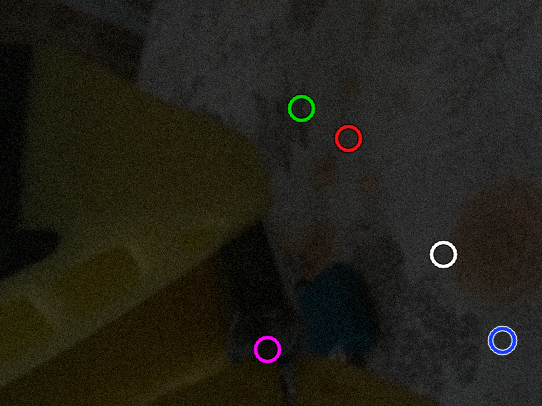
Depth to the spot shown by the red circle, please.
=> 11.5 inches.
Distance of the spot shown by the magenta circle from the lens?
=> 3.7 inches.
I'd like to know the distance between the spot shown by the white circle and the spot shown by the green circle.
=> 5.7 inches.
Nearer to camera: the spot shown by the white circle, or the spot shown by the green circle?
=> The spot shown by the white circle.
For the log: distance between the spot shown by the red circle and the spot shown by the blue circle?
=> 5.1 inches.
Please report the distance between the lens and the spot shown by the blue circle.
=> 7.5 inches.
